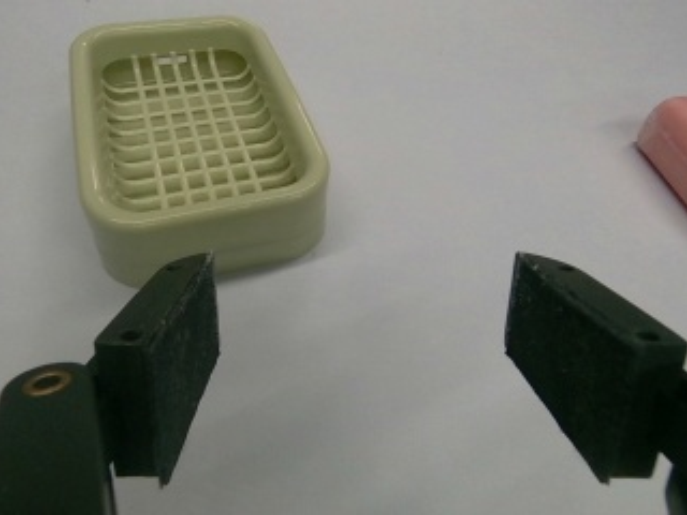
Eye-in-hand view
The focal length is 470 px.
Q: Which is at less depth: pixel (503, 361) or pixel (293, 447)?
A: pixel (293, 447)
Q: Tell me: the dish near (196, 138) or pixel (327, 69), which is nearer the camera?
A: dish near (196, 138)
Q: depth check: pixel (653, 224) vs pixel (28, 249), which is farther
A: pixel (653, 224)
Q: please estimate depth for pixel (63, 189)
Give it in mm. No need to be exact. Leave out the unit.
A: 183
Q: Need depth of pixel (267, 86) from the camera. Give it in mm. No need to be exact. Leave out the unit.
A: 198
